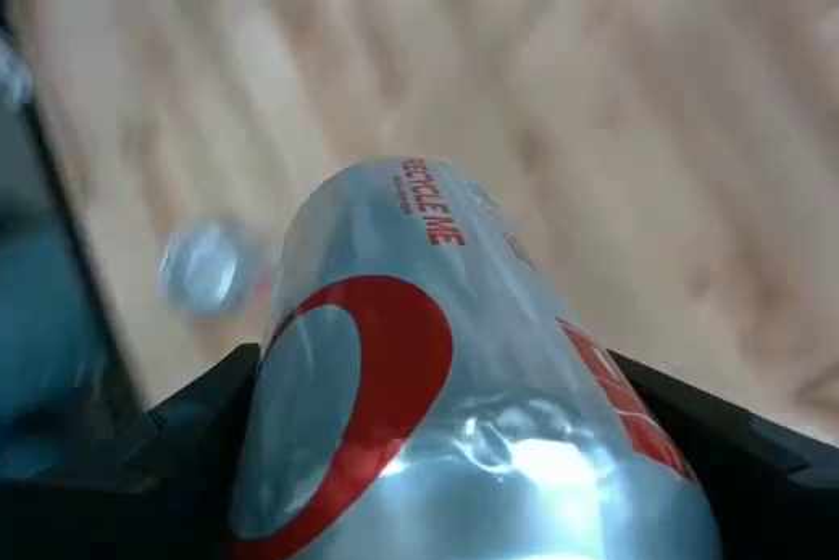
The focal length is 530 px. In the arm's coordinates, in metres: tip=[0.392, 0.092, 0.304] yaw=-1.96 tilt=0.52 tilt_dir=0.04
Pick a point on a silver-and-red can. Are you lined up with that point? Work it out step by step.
Silver-and-red can: at (433, 428)
Where the gripper would land: (447, 374)
Error right in the picture ≈ 0.005 m, after correcting for the viewing angle (in raw pixels, the point is left of the landing spot)
Error up in the picture ≈ -0.003 m
Picture right, in the arm's axes = (cos(yaw), sin(yaw)) = (cos(-1.96), sin(-1.96)) = (-0.379, -0.925)
Picture up, in the arm's axes = (-sin(yaw), cos(yaw)) = (0.925, -0.379)
Move = error right · picture right + error up · picture up = 0.005 · (-0.379, -0.925) + (-0.003) · (0.925, -0.379) = (-0.005, -0.003) m
Target = tip + move = (0.392, 0.092) + (-0.005, -0.003) = (0.387, 0.089) m
Length of the move = √((-0.005)² + (-0.003)²) = 0.006 m
Lined up (within 0.02 m)? 0.006 < 0.02, so yes
